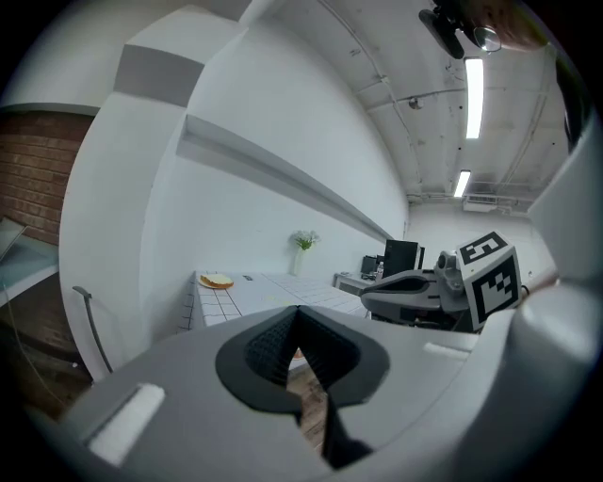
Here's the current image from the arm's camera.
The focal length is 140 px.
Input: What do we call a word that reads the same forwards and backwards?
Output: A word that reads the same in both directions is called a palindrome.
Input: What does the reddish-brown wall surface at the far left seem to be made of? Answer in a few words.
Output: Bricks
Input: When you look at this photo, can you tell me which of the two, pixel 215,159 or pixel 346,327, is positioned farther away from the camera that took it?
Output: pixel 215,159
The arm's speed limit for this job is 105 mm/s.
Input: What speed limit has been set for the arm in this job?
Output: The arm's speed limit is 105 mm/s.
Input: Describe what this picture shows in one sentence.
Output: A wide-angle view over a dark gripper shows a white room with a tabletop marked with dark lines, some flowers, and another robotic-looking device with black-and-white markers.
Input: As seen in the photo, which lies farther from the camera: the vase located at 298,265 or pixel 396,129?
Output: pixel 396,129
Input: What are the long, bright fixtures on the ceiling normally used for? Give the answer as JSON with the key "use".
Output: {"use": "lighting up the room"}
